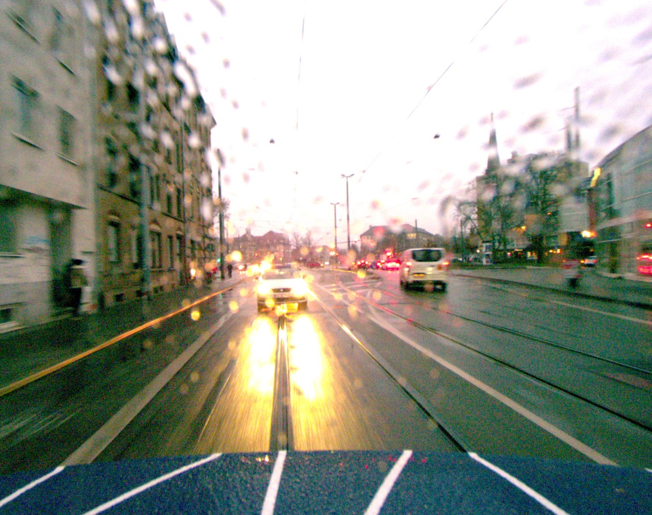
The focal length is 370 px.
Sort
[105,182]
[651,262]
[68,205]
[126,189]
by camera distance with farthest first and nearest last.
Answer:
[651,262]
[126,189]
[105,182]
[68,205]

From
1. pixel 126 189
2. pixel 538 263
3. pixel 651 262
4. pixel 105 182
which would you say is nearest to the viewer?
pixel 105 182

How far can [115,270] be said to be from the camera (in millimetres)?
14511

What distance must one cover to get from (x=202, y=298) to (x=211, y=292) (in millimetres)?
3853

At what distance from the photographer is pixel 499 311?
11017 millimetres

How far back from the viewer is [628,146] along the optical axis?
2104cm

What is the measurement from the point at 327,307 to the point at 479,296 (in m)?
6.31

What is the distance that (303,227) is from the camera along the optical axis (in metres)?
45.7

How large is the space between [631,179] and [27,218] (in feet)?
98.3

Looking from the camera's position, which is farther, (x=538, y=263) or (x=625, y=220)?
(x=538, y=263)

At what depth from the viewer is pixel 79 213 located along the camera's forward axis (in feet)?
37.6

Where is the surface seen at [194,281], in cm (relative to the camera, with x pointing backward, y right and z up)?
(-2674, -1003, -186)

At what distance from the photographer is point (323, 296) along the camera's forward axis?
16571 millimetres

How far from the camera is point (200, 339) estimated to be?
827cm

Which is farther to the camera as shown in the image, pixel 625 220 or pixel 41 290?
pixel 625 220

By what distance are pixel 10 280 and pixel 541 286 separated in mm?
21398

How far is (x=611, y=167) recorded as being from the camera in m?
23.7

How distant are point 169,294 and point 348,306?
1156cm

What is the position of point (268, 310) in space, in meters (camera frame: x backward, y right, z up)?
(-12.25, -2.01, -1.80)

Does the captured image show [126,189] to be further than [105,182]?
Yes

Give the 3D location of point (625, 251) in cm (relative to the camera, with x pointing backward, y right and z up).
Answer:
(-2191, 1572, 26)

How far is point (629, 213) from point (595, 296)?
32.0ft

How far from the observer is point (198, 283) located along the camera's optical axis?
91.3 feet
